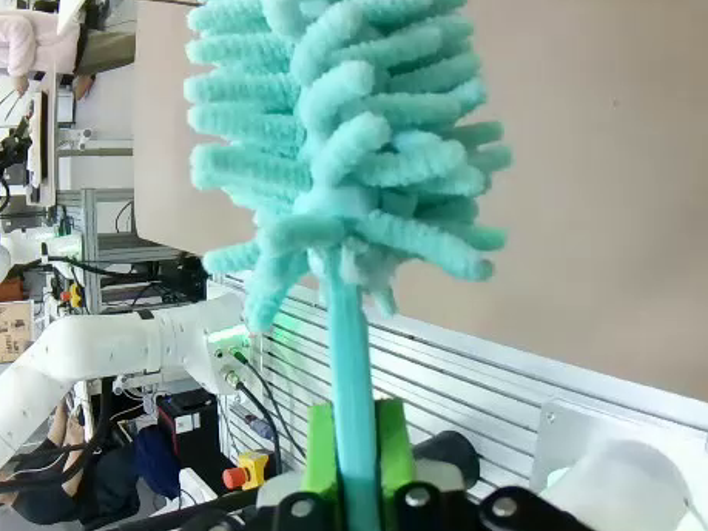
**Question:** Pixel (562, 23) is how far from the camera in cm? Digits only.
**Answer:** 38.2

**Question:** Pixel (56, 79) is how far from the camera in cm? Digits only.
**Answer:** 195.3

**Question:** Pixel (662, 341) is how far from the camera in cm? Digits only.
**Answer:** 34.1

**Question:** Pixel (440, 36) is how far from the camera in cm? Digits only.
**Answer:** 11.5

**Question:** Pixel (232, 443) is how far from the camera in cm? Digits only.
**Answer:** 111.2

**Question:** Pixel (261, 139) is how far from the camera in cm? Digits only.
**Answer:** 12.1

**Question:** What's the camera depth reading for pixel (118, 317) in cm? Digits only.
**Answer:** 88.3

